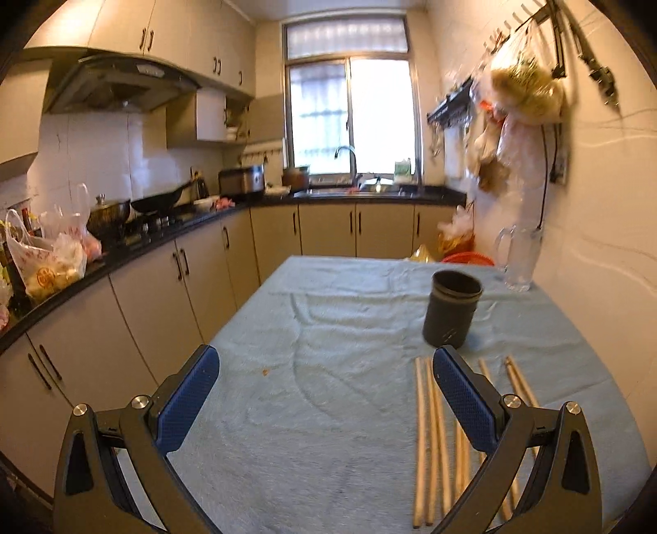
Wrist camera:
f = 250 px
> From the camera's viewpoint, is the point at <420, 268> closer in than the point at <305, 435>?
no
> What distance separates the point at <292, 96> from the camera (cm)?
about 186.8 cm
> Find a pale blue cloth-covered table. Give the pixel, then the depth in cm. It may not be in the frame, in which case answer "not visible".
<329, 329>, 41.1 cm
